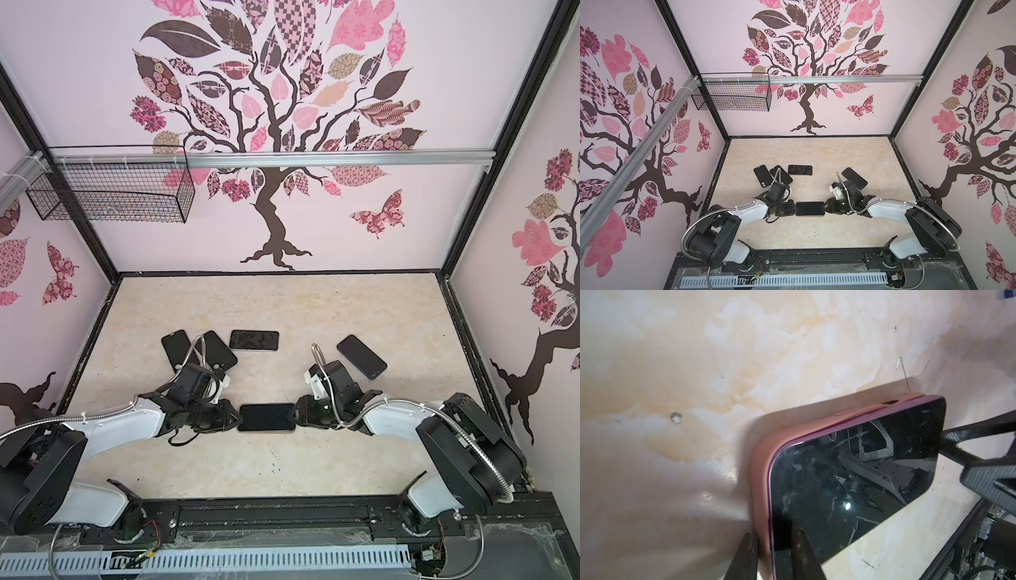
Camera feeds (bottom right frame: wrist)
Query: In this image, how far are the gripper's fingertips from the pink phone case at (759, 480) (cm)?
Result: 3.2
